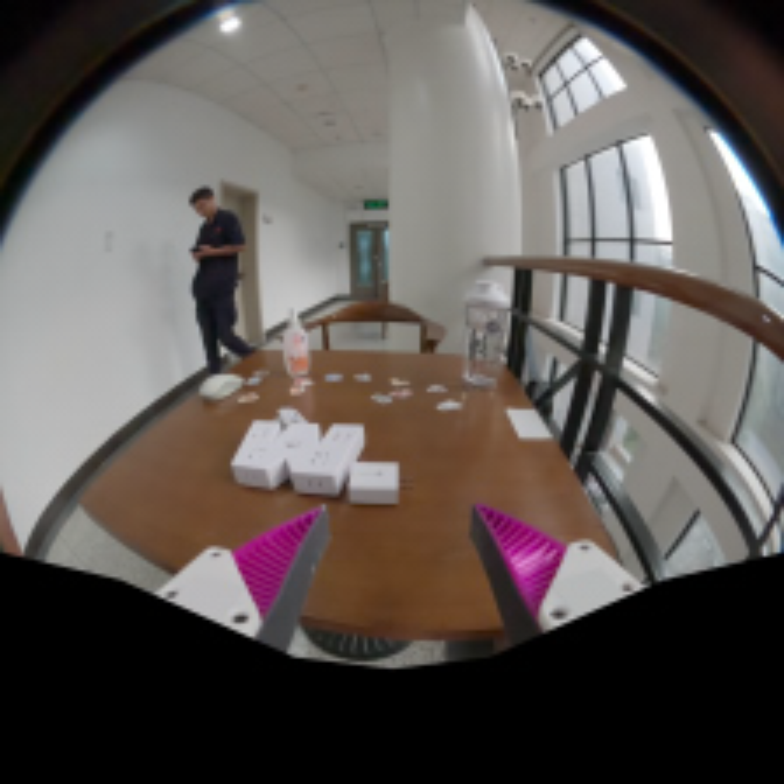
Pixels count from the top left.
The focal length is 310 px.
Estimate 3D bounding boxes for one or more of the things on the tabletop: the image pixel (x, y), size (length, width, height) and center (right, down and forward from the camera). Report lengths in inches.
- small white box: [369, 481], [2.0, 1.5, 1.0], [-0.8, 4.0, 12.8] in

